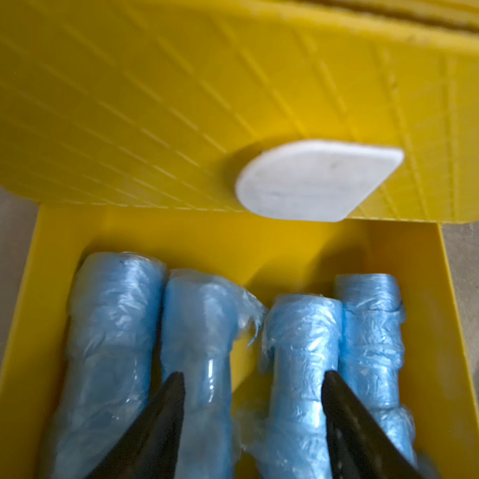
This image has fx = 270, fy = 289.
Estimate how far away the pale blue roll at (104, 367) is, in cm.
11.6
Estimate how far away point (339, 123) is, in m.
0.062
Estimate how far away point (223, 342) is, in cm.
12.6
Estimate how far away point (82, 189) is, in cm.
8.5
